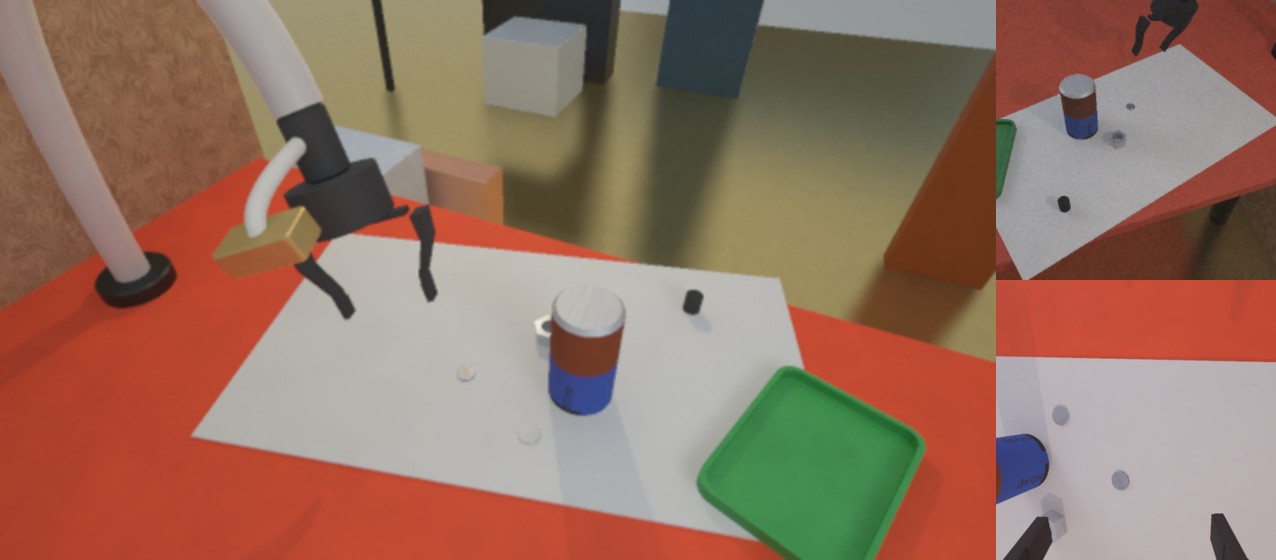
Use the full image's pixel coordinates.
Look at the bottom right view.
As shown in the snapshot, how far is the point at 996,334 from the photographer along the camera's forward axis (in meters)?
0.30

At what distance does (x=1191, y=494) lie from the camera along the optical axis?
0.22 meters

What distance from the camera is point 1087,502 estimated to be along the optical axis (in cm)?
26.5

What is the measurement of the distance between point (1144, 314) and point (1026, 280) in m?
0.16

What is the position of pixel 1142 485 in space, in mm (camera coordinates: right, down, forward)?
(7, 66, 237)

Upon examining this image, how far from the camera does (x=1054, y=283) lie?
265 mm

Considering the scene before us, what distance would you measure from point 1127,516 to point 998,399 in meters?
0.22

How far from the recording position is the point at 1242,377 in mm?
195

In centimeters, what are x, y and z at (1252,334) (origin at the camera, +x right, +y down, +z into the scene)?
(9.8, -7.1, 19.2)

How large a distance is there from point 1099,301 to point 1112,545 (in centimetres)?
25.7

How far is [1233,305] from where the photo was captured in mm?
196

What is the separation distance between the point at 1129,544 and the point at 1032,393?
20.2 cm

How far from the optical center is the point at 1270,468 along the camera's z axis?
0.19 metres

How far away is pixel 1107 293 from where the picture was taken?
241 mm

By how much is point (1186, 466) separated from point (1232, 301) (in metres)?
0.15

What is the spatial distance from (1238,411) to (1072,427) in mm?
173

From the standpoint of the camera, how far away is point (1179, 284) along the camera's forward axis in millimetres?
212

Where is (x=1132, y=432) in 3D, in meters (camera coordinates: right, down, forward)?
(-0.003, 0.013, 0.237)
